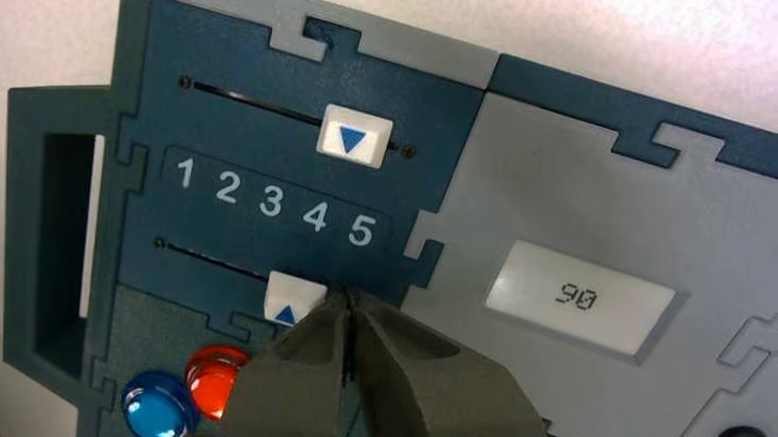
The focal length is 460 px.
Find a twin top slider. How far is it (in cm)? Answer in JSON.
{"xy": [354, 140], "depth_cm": 12.0}
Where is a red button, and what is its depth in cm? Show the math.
Position in the image: (217, 379)
Endpoints: (197, 407), (225, 345)
Size in pixels = sqrt((225 - 197)^2 + (407 - 345)^2) = 68 px
Physical size ≈ 2.5 cm
Depth = focal length * physical size / size in pixels = 460 * 2.5 / 68 = 16.9 cm
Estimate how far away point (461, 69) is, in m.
0.12
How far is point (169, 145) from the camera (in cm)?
14.6
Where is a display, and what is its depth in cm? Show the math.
Position in the image: (579, 297)
Endpoints: (498, 273), (656, 324)
Size in pixels = sqrt((656 - 498)^2 + (324 - 273)^2) = 166 px
Physical size ≈ 4.9 cm
Depth = focal length * physical size / size in pixels = 460 * 4.9 / 166 = 13.6 cm
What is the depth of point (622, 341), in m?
0.14
